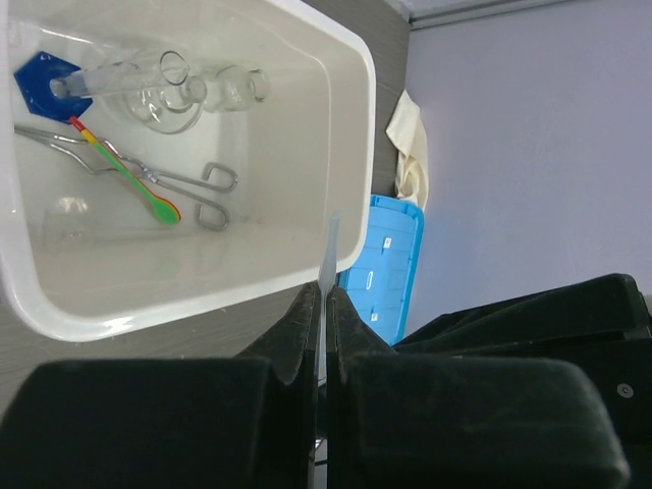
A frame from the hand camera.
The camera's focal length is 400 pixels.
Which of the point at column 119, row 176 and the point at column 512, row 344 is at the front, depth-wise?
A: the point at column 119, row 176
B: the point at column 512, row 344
B
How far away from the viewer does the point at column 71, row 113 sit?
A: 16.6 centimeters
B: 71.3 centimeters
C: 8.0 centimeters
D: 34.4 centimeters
D
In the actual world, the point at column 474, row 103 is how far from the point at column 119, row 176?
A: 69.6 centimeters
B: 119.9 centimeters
A
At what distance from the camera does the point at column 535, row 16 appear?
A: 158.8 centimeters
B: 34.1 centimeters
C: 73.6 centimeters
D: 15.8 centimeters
C
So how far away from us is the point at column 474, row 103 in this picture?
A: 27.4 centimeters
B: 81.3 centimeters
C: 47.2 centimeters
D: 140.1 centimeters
B
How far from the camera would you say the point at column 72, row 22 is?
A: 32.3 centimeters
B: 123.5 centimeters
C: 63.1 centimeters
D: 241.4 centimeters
A
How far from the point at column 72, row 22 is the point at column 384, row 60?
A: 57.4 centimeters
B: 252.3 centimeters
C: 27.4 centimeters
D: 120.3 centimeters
A
